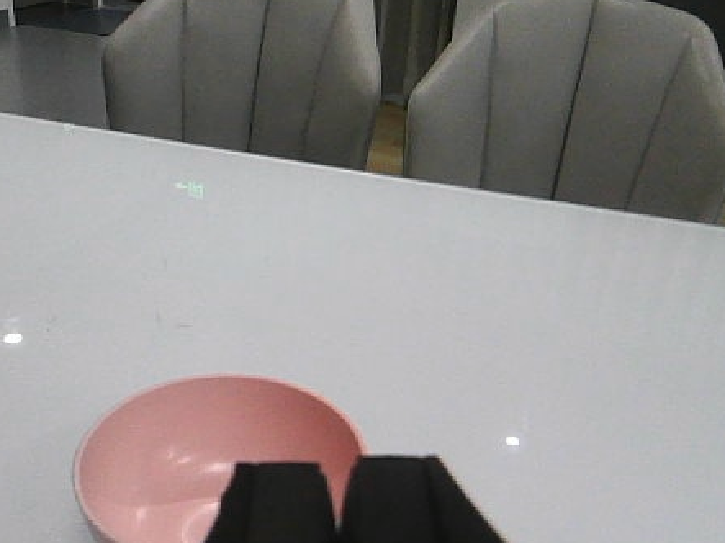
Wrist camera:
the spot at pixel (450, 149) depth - 125.8 centimeters.
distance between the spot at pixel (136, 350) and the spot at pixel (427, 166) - 78.5 centimeters.
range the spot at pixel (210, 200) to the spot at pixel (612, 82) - 72.7 centimeters.
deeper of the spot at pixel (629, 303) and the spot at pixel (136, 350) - The spot at pixel (629, 303).
